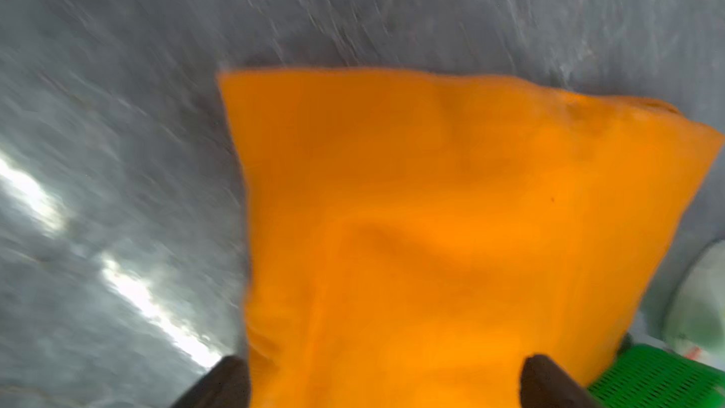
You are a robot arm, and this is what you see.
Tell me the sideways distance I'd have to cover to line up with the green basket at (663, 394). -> Measured left/right from the fingertips, the green basket sits 24.8cm right.
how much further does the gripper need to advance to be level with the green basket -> To be level with the green basket, the gripper must still advance 11.9cm.
